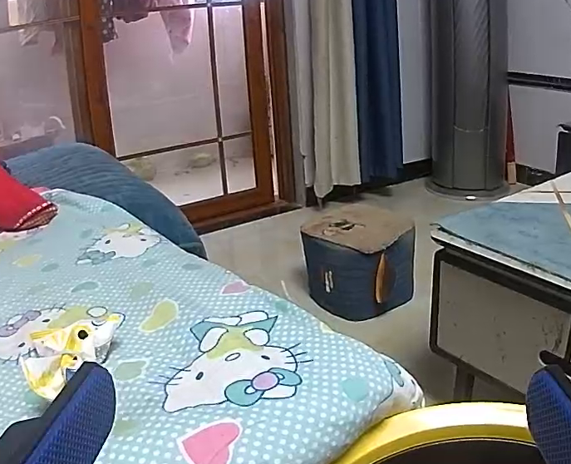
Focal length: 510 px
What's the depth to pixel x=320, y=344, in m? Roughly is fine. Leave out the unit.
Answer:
0.36
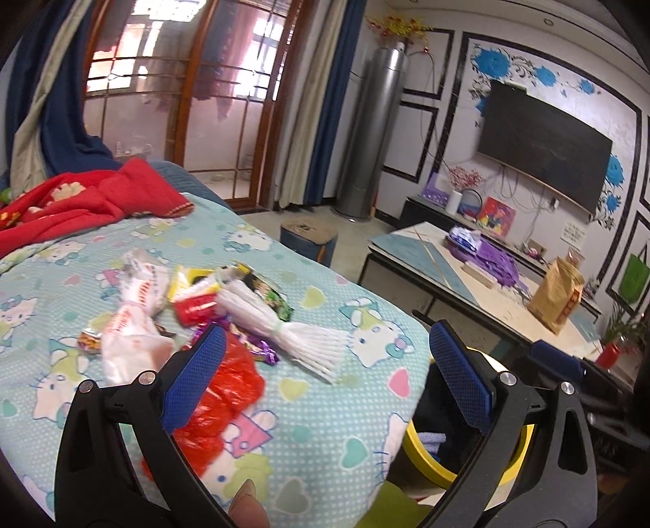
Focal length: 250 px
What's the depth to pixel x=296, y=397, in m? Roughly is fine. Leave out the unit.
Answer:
0.20
